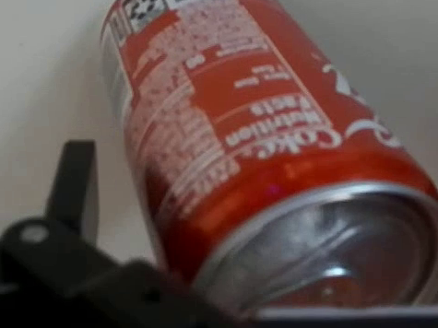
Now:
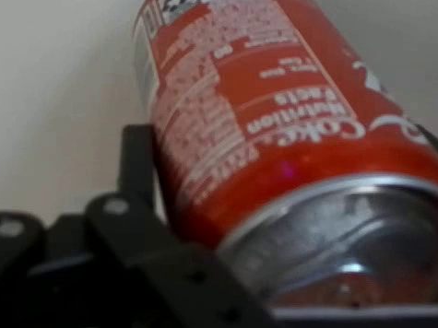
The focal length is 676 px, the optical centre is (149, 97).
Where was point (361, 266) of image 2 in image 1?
moved
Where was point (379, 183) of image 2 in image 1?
moved
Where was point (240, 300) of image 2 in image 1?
on the gripper
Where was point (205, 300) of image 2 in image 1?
on the gripper
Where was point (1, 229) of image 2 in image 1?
on the gripper
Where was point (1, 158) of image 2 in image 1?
out of view
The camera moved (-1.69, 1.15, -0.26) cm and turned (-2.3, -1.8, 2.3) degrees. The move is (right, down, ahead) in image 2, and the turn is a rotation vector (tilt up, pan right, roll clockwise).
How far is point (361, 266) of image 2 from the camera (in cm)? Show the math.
Match in image 1: it moved, so can't triangulate
Depth by eye ≈ 12.4 cm
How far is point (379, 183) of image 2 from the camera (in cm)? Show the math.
Match in image 1: it moved, so can't triangulate
Depth by eye ≈ 11.5 cm
